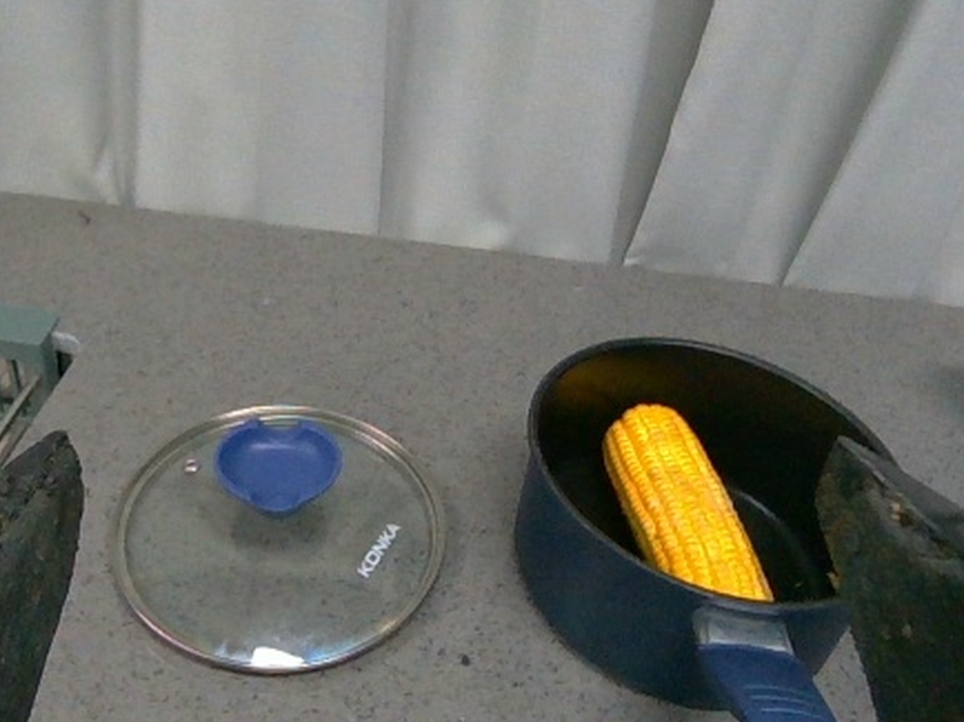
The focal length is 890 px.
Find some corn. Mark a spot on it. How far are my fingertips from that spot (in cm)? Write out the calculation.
Where the fingertips would meet: at (451, 467), depth ≈ 10.2 cm
Corn: at (676, 500), depth ≈ 40.8 cm
Forward = object depth - fingertip depth = 40.8 - 10.2 = 30.6 cm
Right of the fingertips ≈ 13.5 cm
Down from the fingertips ≈ 7.1 cm
Total distance = sqrt(forward^2 + right^2 + down^2) = sqrt(30.6^2 + 13.5^2 + 7.1^2) = 34.2 cm
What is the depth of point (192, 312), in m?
0.623
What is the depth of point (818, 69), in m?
0.612
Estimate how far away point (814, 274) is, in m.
0.691
